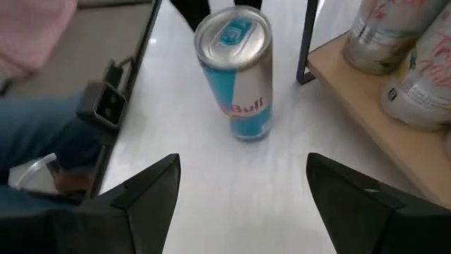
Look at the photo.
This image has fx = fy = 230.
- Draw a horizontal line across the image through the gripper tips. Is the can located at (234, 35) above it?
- yes
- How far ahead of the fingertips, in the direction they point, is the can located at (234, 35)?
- 2.7 in
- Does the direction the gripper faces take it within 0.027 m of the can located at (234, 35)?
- no
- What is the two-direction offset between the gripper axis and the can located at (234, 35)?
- 0.2 in to the left, 2.3 in up
